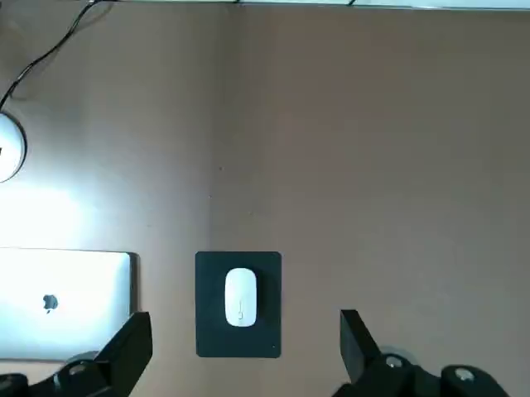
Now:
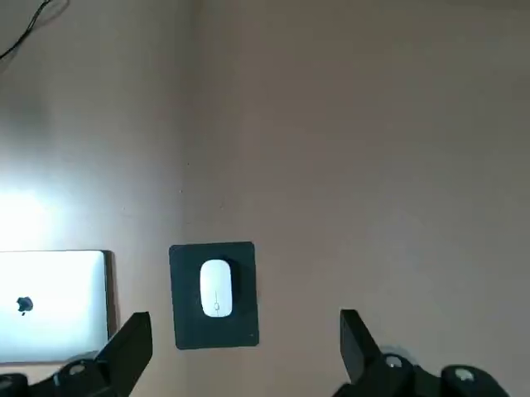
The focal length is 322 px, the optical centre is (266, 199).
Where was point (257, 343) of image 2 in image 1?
[278, 355]
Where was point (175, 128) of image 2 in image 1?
[207, 134]
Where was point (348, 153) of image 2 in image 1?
[381, 167]
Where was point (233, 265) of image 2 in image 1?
[259, 275]
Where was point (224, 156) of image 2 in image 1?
[255, 165]
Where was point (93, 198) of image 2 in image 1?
[123, 201]
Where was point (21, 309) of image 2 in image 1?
[46, 307]
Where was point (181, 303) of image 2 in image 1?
[204, 310]
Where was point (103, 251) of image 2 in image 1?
[130, 254]
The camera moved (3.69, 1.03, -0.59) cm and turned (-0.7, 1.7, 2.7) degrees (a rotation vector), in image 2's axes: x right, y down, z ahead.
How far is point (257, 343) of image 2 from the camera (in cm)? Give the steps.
Same point in image 1: (278, 355)
Lens distortion: small
Without the rotation = (278, 355) rotated by (0.7, -1.7, -2.7) degrees = (276, 350)
Parallax in x = 276 - 257 = 19 px
Pixels from centre = 276 - 266 = 10 px
Depth = (focal length × move right - pixels from centre × move ahead) / parallax = (322 × 3.69 - 10 × (-0.59)) / 19 = (1188.18 - (-5.9)) / 19 = 1194.08 / 19 = 62.8 cm
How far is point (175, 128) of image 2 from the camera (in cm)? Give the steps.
Same point in image 1: (207, 134)
Lens distortion: small
Without the rotation = (207, 134) rotated by (0.7, -1.7, -2.7) degrees = (194, 133)
Parallax in x = 194 - 175 = 19 px
Pixels from centre = 194 - 266 = -72 px
Depth = (focal length × move right - pixels from centre × move ahead) / parallax = (322 × 3.69 - (-72) × (-0.59)) / 19 = (1188.18 - 42.48) / 19 = 1145.7 / 19 = 60.3 cm
